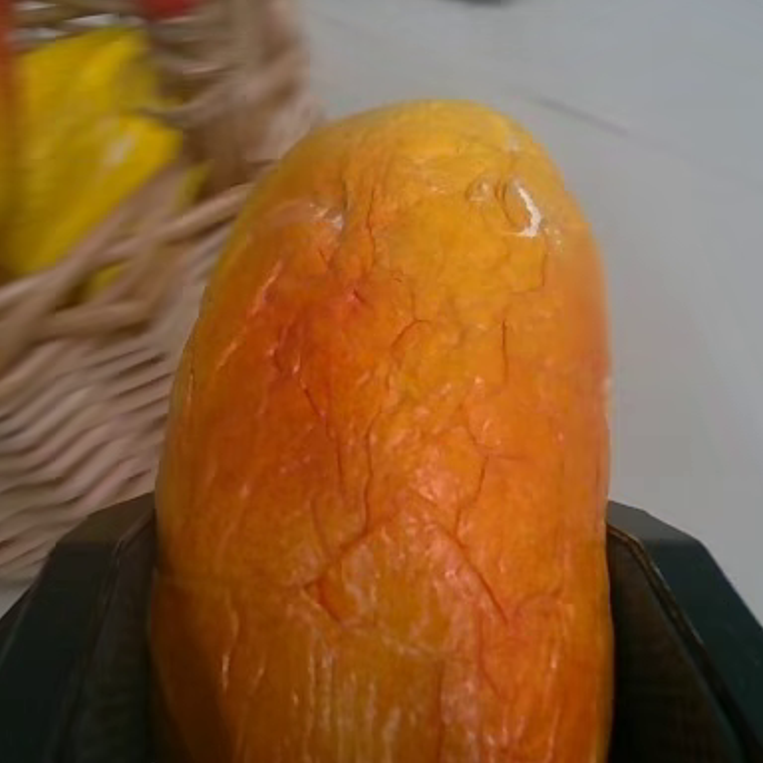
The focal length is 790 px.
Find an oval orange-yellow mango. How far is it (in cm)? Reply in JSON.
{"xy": [386, 505], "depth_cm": 6.6}
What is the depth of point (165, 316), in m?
0.15
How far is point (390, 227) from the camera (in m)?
0.08
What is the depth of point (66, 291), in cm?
13.5
